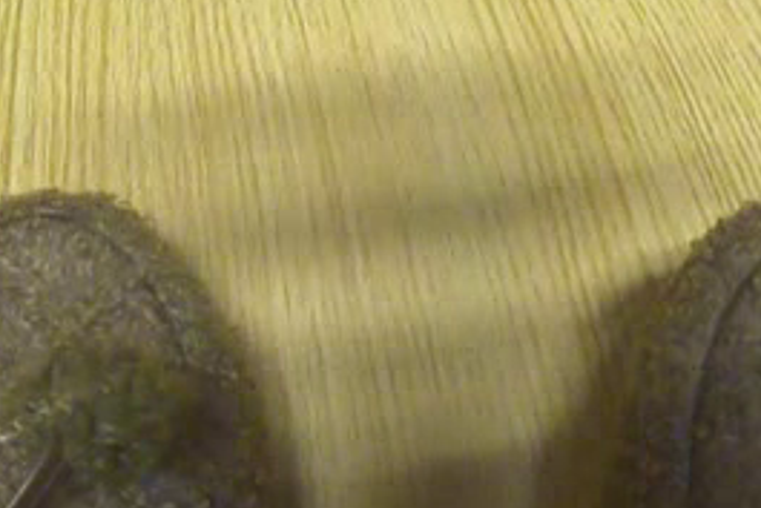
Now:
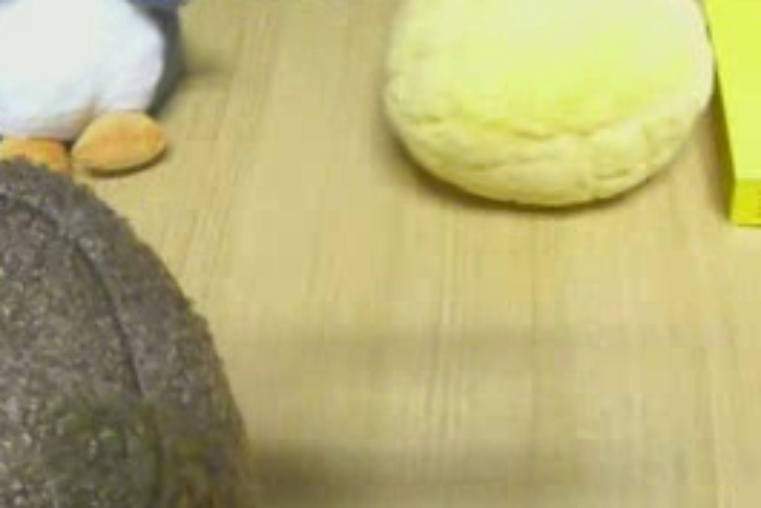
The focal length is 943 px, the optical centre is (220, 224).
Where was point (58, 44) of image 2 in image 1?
out of view
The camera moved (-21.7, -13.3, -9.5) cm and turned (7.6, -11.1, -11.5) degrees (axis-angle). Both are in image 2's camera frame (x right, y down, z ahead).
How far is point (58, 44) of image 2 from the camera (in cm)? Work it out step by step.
In image 1: out of view, so can't triangulate
Depth by eye ≈ 51.9 cm
